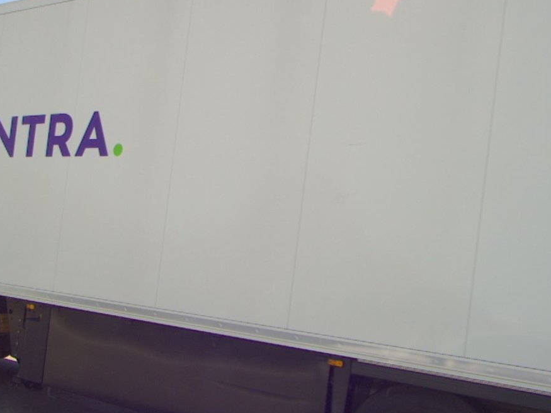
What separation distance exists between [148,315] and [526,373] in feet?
9.15

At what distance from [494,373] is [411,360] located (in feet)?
1.63

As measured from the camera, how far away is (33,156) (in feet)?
19.3

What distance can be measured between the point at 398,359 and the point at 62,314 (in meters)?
4.21

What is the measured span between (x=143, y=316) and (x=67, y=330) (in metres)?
1.84

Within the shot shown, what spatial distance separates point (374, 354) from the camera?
3.99m

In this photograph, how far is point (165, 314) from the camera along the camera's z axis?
4936 mm

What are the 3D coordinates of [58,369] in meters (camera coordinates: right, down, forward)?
(-2.51, 1.80, 6.85)

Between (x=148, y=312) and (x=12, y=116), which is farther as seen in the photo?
(x=12, y=116)

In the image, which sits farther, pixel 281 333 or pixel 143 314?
pixel 143 314

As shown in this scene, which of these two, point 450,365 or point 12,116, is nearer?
point 450,365

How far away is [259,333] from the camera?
440 centimetres

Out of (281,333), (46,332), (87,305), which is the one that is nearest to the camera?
(281,333)

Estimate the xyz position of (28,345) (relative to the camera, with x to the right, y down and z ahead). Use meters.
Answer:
(-2.46, 1.32, 5.91)

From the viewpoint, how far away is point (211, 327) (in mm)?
4618

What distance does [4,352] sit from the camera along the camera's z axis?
5.71 m

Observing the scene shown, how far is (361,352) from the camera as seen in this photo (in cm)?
403

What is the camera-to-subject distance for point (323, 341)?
164 inches

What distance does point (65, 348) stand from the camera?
631 centimetres

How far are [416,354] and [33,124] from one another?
416cm

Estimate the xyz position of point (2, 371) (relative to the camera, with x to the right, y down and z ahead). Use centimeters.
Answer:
(-267, 154, 574)

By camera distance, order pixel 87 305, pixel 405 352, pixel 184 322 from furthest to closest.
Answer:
pixel 87 305 → pixel 184 322 → pixel 405 352

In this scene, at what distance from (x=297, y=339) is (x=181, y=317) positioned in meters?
1.02
